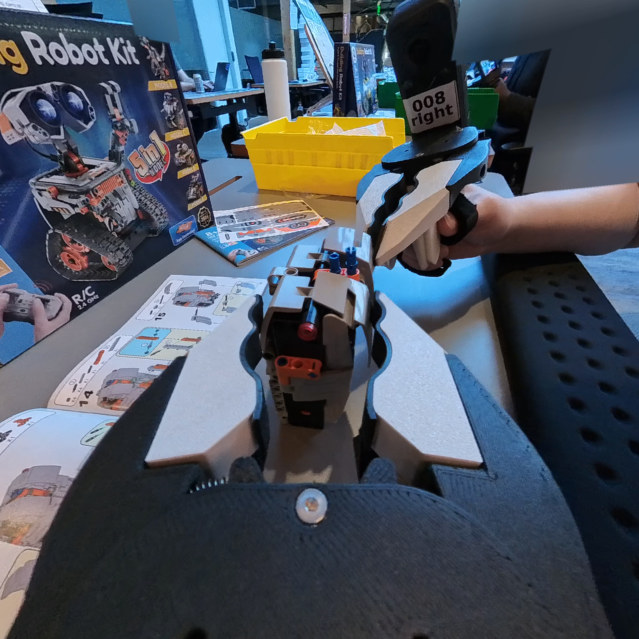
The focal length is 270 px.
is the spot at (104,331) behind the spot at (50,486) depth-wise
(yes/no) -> yes
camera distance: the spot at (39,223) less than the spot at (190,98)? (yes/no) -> yes
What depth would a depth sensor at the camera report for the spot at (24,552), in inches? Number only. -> 5.3
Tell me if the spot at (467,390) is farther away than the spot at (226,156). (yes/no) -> no
